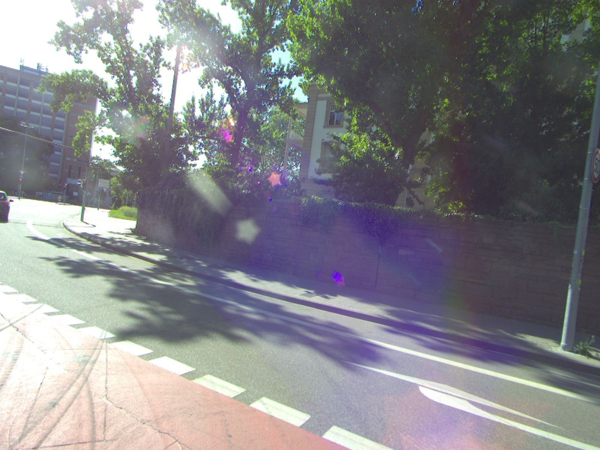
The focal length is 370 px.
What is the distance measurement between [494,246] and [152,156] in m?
19.1

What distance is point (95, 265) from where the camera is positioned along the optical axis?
998cm

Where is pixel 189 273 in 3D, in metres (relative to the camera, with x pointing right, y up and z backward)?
(-3.34, -1.40, -10.99)

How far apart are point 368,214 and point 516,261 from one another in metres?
3.95

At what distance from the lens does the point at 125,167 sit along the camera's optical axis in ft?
89.4

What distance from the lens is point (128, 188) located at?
93.9 ft

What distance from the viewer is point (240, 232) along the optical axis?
13.8 meters

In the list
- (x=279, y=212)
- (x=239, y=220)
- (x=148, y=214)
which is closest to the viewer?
(x=279, y=212)

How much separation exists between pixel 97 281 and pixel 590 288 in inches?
437

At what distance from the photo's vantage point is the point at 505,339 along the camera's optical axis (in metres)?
7.26

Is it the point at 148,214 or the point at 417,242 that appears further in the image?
the point at 148,214

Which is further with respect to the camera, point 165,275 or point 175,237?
point 175,237

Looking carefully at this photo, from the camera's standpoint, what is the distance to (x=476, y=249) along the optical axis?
976 centimetres

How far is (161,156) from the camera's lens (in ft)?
73.0

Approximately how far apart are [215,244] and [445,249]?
8328 millimetres

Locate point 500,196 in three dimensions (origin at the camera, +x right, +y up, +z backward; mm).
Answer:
(5570, 765, -10477)

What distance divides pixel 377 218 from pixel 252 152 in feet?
55.5

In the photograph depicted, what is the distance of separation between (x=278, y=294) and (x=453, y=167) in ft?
24.6

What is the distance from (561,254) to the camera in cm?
895

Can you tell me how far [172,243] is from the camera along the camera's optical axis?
1688 centimetres

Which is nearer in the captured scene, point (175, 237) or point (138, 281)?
point (138, 281)

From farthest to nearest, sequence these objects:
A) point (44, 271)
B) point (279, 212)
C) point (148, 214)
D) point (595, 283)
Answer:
point (148, 214) → point (279, 212) → point (595, 283) → point (44, 271)

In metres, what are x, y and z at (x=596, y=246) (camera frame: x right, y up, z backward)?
(6.79, -0.47, -8.68)
